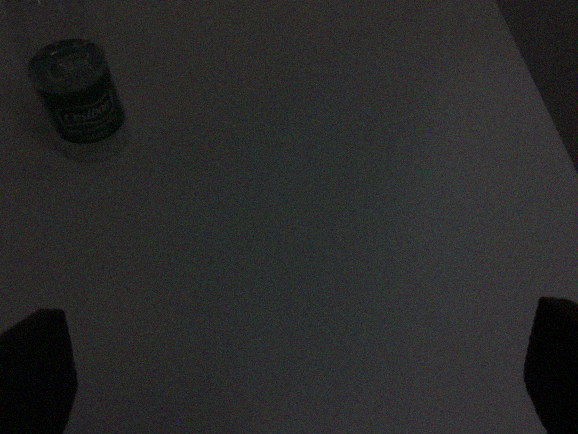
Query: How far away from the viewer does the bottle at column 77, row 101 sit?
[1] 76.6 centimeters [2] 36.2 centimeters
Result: 2
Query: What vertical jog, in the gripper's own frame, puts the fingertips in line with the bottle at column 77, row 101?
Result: Up by 0.8 centimeters
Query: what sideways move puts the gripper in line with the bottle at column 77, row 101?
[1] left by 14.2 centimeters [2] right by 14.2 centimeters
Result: 1
